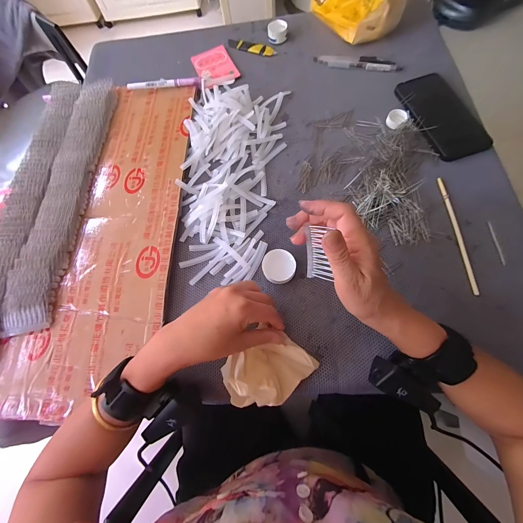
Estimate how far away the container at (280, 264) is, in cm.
34.4
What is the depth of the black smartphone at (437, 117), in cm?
40.6
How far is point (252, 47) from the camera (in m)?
0.510
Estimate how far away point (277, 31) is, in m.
0.501
